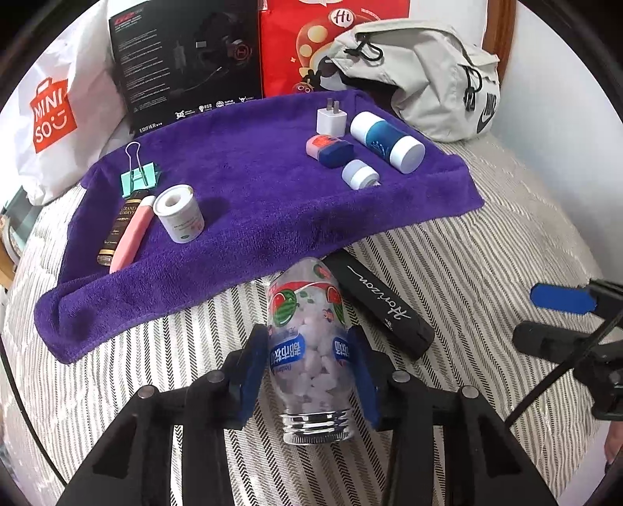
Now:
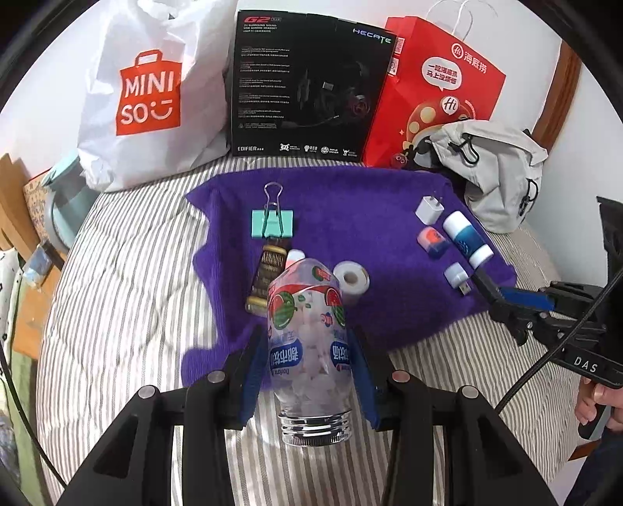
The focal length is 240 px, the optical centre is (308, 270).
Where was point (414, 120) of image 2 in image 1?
[302, 43]
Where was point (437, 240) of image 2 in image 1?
[328, 143]
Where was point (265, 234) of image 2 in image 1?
[132, 192]
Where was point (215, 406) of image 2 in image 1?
on the gripper
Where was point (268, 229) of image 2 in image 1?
[134, 186]
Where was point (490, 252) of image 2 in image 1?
[416, 143]
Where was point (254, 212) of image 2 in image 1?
[123, 176]
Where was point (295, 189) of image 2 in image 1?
[174, 145]
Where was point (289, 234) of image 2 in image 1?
[152, 184]
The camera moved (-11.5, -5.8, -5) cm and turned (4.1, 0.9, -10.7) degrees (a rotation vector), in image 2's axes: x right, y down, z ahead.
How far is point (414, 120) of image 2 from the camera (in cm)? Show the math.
Same point in image 1: (302, 43)
Lens distortion: too large to triangulate
Estimated depth: about 28.2 cm
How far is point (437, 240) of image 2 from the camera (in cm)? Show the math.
Same point in image 1: (328, 143)
Lens distortion: too large to triangulate
Estimated depth: about 24.7 cm
